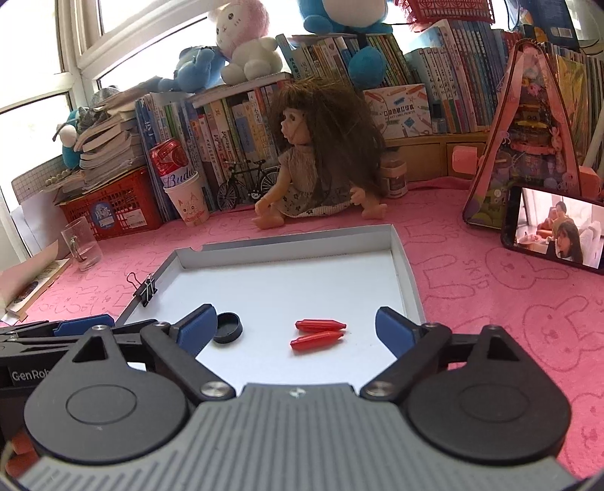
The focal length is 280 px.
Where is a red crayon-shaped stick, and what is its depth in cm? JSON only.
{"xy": [319, 340], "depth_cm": 22.8}
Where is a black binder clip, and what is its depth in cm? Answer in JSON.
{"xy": [145, 290], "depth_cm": 30.4}
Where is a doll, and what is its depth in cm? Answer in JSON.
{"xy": [330, 142], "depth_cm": 37.6}
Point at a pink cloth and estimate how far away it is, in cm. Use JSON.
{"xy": [472, 283], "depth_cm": 24.8}
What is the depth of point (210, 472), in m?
0.032
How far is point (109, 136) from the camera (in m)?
0.500
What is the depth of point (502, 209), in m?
0.293
